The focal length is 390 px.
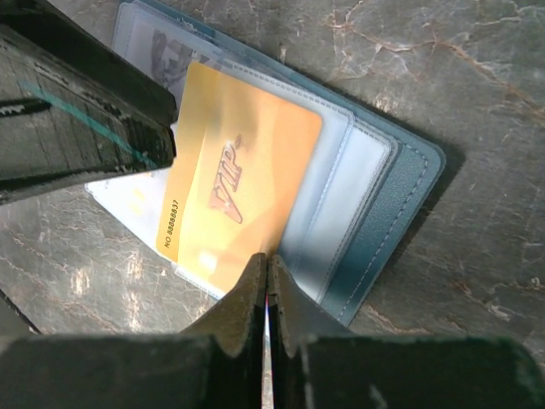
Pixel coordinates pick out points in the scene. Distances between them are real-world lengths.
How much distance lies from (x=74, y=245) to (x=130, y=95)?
140mm

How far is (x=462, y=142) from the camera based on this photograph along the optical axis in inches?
4.44

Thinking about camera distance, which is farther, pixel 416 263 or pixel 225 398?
pixel 416 263

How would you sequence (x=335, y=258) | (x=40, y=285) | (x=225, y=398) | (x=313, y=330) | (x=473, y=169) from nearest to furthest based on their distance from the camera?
(x=225, y=398)
(x=313, y=330)
(x=473, y=169)
(x=335, y=258)
(x=40, y=285)

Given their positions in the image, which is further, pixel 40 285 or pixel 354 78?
pixel 40 285

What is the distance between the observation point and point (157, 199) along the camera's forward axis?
0.576 feet

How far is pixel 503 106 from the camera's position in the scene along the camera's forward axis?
0.106m

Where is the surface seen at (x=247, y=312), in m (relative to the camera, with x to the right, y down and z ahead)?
(-0.006, 0.025, 0.089)

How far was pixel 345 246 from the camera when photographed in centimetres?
13.4

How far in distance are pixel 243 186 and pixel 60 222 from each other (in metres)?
0.165

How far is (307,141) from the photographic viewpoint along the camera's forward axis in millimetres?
131

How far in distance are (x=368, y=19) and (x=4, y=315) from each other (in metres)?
0.370

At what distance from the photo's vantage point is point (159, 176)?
0.171 m

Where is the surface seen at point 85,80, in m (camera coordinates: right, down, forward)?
(-0.051, -0.034, 0.106)

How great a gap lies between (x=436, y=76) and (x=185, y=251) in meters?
0.118

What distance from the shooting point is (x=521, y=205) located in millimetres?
107

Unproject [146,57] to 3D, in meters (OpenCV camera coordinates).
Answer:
(-0.054, -0.063, 0.169)

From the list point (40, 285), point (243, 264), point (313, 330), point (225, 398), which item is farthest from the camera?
point (40, 285)

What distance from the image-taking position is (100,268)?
9.17 inches

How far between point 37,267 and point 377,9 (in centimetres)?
28.3

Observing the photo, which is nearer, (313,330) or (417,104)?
(313,330)

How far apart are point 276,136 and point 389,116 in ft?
0.124

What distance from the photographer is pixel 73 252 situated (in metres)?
0.249
